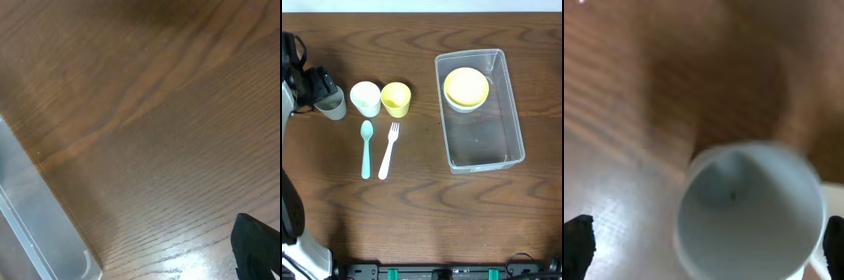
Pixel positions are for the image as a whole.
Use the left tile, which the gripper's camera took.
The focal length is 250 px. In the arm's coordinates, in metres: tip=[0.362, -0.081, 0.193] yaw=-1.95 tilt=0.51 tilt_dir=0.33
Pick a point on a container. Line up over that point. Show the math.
Container: at (29, 210)
Spot straight below the gripper: (170, 162)
Error right in the image: about -0.194 m
Error up in the image: about -0.080 m
Image right, in the arm's axes = (cos(yaw), sin(yaw)) = (cos(-1.95), sin(-1.95)) = (-0.370, -0.929)
Image up, in the arm's axes = (-sin(yaw), cos(yaw)) = (0.929, -0.370)
Move = error right * image right + error up * image up = -0.194 * (-0.370, -0.929) + (-0.080) * (0.929, -0.370) = (-0.003, 0.210) m
Goal = tip + move = (0.362, -0.081) + (-0.003, 0.210) = (0.359, 0.129) m
Length of the move = sqrt((-0.003)^2 + 0.210^2) = 0.210 m
Lined up before moving (within 0.02 m)? 0.210 >= 0.02, so no
